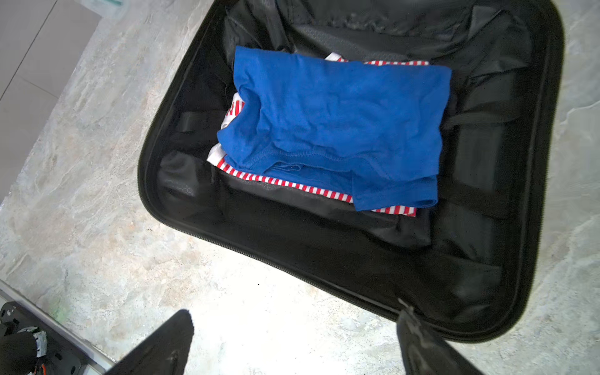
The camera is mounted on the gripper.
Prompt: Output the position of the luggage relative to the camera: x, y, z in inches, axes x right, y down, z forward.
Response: (6.6, 2.3, 8.7)

